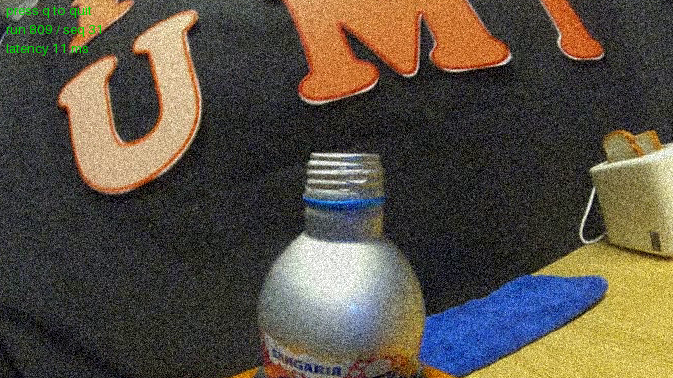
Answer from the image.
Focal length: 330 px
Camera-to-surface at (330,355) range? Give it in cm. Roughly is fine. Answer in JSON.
{"result_cm": 9}

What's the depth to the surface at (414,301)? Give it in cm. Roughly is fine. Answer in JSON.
{"result_cm": 10}

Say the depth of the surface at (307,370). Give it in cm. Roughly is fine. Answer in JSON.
{"result_cm": 9}

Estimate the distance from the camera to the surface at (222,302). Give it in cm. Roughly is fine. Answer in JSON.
{"result_cm": 42}

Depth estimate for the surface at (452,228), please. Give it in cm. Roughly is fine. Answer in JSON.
{"result_cm": 45}

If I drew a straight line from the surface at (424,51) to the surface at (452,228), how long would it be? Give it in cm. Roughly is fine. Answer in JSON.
{"result_cm": 31}

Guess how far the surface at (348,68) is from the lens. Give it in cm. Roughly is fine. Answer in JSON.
{"result_cm": 45}

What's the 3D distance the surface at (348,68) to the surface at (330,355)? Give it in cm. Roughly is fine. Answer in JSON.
{"result_cm": 44}

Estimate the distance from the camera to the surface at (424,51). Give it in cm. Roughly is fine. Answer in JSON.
{"result_cm": 46}

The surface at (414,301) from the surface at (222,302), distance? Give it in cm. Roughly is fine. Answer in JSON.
{"result_cm": 39}

